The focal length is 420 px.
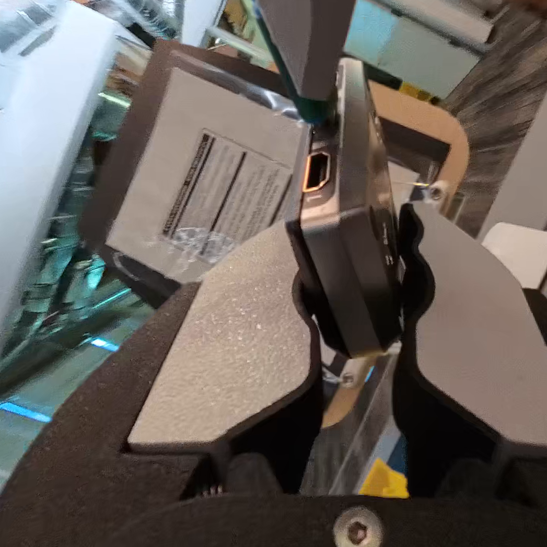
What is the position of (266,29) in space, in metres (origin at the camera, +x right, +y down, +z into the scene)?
(0.000, -0.051, 0.086)

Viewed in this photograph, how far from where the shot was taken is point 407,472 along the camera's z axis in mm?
364

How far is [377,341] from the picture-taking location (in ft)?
0.30

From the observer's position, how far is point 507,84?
8.713 ft

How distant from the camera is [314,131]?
0.10m

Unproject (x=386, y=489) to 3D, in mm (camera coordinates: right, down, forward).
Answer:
(99, 178, 352)

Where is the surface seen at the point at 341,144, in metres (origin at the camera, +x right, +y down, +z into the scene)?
(0.016, -0.028, 0.088)

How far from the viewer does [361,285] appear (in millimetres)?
84

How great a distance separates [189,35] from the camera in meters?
3.79

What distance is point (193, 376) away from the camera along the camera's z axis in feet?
0.26

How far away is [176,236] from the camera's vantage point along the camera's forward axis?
480 mm

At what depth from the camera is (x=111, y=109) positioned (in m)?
3.92
